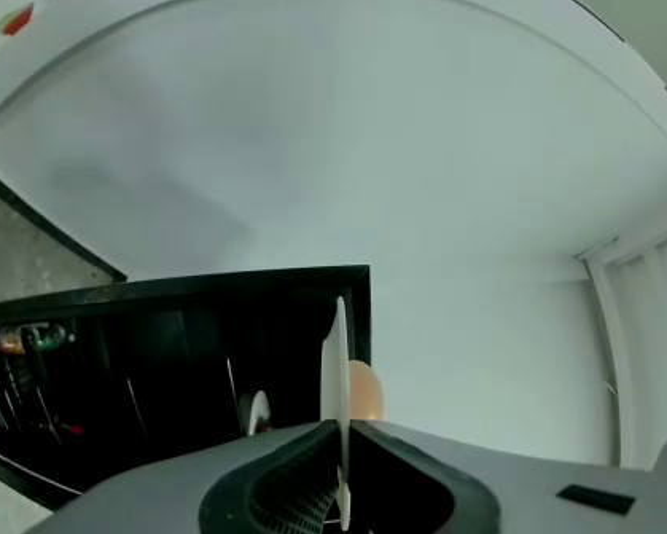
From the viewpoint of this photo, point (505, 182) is 675 mm away.
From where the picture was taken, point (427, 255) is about 1100 mm away.
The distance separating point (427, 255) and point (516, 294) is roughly 586 mm.
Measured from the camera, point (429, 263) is 1106 mm away.
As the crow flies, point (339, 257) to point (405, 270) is 313 mm.
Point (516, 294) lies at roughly 1112 mm from the camera.
